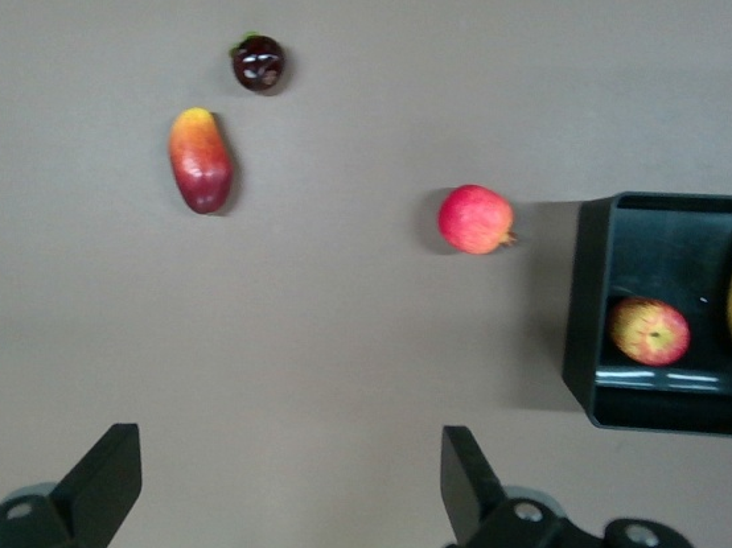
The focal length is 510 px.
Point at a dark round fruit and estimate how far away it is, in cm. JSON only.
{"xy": [258, 58], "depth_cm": 55.9}
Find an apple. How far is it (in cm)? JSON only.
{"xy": [649, 329], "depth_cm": 54.0}
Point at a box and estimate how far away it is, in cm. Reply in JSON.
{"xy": [669, 247], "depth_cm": 58.8}
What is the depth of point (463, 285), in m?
0.616
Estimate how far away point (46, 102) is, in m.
0.635
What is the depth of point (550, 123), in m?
0.585
